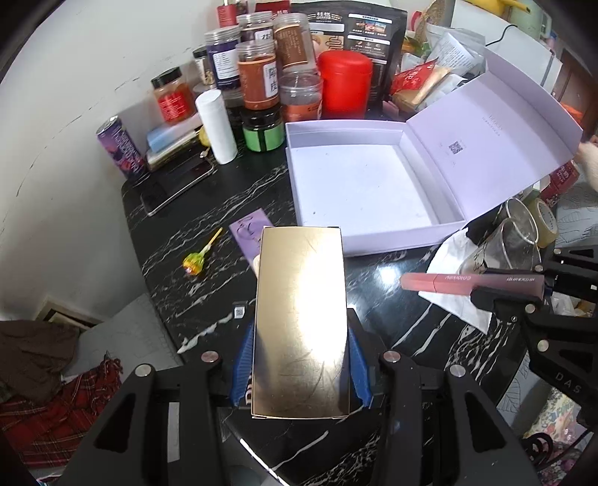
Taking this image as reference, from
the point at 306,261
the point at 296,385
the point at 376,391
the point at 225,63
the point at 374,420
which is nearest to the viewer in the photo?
the point at 376,391

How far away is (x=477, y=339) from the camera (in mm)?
228

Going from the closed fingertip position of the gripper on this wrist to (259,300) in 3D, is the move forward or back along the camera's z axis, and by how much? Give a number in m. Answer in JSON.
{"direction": "back", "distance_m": 0.022}

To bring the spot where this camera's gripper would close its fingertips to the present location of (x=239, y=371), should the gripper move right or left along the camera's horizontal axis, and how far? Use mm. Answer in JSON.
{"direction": "left", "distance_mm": 22}

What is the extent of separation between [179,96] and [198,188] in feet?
0.606

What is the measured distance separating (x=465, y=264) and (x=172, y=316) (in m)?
0.401

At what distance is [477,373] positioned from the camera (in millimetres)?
207

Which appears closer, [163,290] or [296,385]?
[296,385]

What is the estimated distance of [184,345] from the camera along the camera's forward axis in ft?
0.800

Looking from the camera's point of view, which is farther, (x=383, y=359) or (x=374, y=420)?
(x=374, y=420)

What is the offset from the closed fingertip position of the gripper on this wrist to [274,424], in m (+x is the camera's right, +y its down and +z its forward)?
(-0.026, 0.158, 0.072)

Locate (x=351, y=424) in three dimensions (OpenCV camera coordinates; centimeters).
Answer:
(6.1, 19.3, 20.0)

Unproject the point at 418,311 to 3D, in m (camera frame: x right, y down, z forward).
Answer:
(0.151, 0.073, 0.254)

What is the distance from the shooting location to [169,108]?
1.004 feet

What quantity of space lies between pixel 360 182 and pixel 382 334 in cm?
22.6

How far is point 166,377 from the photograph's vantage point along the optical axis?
6.6 centimetres

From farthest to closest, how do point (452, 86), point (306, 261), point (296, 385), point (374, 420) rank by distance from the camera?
1. point (452, 86)
2. point (374, 420)
3. point (306, 261)
4. point (296, 385)

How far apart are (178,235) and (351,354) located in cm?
30.6

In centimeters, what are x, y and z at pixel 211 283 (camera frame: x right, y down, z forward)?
(-11.1, 3.9, 27.8)

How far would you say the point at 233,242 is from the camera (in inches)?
11.95

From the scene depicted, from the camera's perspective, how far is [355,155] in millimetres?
366

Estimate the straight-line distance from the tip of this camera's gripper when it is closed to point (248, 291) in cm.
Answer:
15.5

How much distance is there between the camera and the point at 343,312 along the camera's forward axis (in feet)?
0.342

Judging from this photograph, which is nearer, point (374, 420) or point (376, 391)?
point (376, 391)

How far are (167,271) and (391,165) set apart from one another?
39.8cm

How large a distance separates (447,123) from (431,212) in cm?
15.6

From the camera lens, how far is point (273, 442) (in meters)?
0.192
